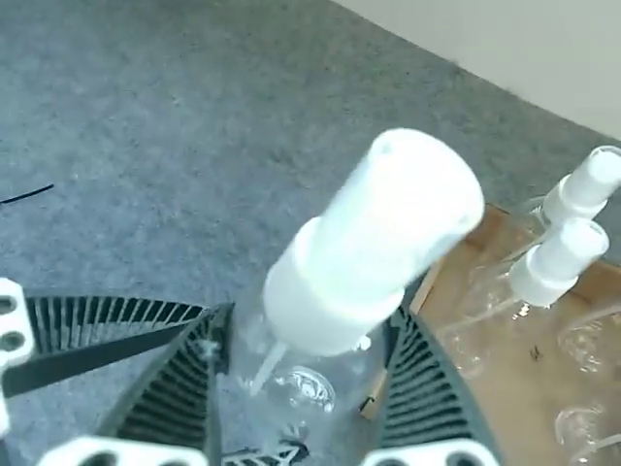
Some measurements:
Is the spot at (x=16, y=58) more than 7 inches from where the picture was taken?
Yes

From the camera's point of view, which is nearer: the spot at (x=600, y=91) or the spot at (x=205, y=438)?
The spot at (x=205, y=438)

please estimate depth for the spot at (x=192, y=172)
13.9 inches

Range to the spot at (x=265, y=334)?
4.1 inches

